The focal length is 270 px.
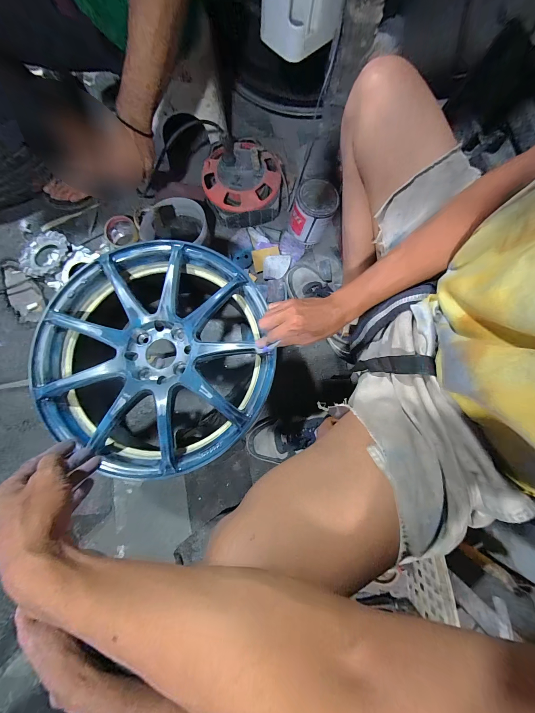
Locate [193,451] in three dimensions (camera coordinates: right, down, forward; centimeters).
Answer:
(-12.9, 16.5, 47.2)

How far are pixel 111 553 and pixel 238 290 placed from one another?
651mm

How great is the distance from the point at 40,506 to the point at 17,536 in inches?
0.86

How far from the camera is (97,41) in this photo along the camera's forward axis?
0.488 meters

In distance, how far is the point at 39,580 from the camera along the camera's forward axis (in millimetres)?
185

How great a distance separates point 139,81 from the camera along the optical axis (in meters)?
0.447

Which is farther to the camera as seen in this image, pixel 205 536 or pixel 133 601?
pixel 205 536

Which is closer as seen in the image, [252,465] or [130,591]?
[130,591]

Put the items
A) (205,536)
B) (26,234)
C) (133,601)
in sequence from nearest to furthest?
(133,601) → (205,536) → (26,234)

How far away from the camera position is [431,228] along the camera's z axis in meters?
0.347

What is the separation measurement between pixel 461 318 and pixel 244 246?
57.7cm

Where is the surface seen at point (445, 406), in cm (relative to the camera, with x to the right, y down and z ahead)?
(20.3, 5.7, 31.1)

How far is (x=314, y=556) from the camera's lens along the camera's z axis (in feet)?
0.713

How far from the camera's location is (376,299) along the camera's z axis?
403 mm

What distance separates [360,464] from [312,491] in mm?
67

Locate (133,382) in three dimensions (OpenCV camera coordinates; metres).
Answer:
(-0.241, 0.047, 0.490)

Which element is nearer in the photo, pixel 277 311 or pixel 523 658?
pixel 523 658

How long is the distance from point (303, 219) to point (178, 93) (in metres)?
0.396

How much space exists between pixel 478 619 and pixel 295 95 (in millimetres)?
1232

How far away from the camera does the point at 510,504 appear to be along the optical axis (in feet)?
0.940

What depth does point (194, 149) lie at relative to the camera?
775mm

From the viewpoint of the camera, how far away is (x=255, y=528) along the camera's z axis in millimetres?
234

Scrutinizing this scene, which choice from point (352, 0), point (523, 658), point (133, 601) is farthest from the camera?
point (352, 0)
